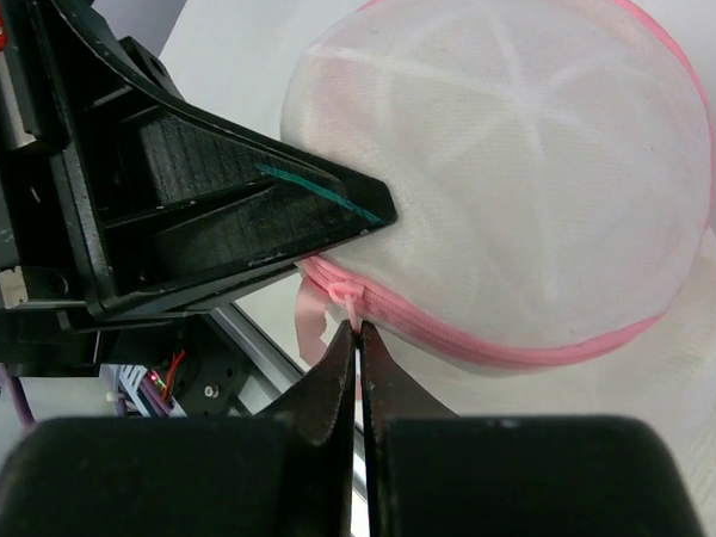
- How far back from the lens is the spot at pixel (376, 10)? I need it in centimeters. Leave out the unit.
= 16.6
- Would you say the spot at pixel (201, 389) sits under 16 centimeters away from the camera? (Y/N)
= N
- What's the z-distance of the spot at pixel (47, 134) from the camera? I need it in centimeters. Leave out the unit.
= 13.0
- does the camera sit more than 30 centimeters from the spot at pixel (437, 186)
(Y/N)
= N
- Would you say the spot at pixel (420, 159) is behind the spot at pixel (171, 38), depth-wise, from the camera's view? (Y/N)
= N
